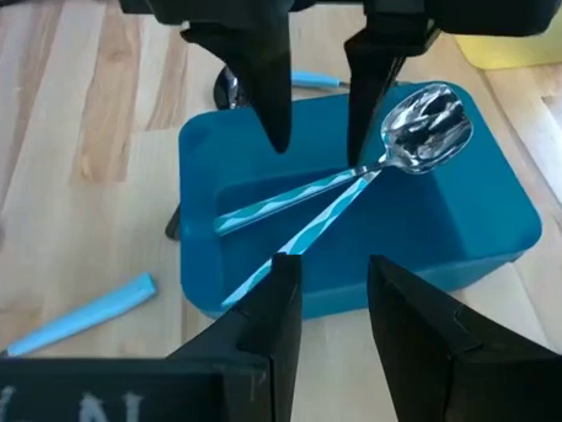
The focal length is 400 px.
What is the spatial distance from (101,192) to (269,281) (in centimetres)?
25.4

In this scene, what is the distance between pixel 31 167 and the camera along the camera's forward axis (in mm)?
319

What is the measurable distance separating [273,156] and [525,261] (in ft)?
0.609

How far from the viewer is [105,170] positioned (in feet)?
1.029

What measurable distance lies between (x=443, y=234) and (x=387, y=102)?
0.097 metres

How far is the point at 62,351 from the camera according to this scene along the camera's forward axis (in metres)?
0.244

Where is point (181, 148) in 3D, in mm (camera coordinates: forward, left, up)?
(235, 57, 36)

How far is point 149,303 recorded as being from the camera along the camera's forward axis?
0.257m

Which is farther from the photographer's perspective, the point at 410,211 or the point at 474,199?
the point at 410,211

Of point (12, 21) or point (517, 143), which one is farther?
point (12, 21)

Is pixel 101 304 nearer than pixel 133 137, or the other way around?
pixel 101 304

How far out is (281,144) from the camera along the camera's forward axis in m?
0.221

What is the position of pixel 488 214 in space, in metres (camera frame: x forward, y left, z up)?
(0.236, -0.127, -0.002)

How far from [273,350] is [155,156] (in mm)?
283

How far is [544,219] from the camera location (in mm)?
272

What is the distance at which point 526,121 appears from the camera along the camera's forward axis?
12.61 inches

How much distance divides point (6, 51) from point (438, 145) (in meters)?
0.406

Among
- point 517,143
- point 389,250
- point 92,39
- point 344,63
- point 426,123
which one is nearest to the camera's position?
point 426,123

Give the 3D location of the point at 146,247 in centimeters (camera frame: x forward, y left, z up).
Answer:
(27.7, 9.0, -2.5)

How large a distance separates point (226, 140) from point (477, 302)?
0.627ft

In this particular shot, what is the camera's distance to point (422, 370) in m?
0.070

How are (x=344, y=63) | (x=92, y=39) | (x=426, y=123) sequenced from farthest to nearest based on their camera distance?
(x=92, y=39) > (x=344, y=63) > (x=426, y=123)

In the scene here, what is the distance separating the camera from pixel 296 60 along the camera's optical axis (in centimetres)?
37.0
